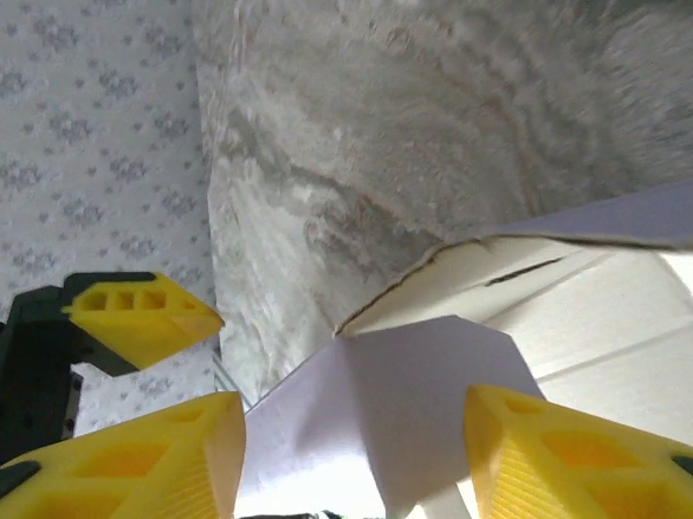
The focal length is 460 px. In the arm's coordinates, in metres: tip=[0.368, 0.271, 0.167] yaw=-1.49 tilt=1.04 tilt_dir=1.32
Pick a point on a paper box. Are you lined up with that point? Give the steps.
Paper box: at (601, 289)
Going straight down, the gripper lands at: (690, 290)
Error right in the picture ≈ -0.033 m
Error up in the picture ≈ -0.006 m
Picture right, in the arm's axes = (cos(yaw), sin(yaw)) = (cos(-1.49), sin(-1.49)) = (0.081, -0.997)
Picture up, in the arm's axes = (-sin(yaw), cos(yaw)) = (0.997, 0.081)
Move = error right · picture right + error up · picture up = -0.033 · (0.081, -0.997) + (-0.006) · (0.997, 0.081) = (-0.009, 0.032) m
Goal = tip + move = (0.368, 0.271) + (-0.009, 0.032) = (0.359, 0.303) m
Length of the move = √((-0.009)² + 0.032²) = 0.033 m
Lined up (within 0.02 m)? 0.033 ≥ 0.02, so no
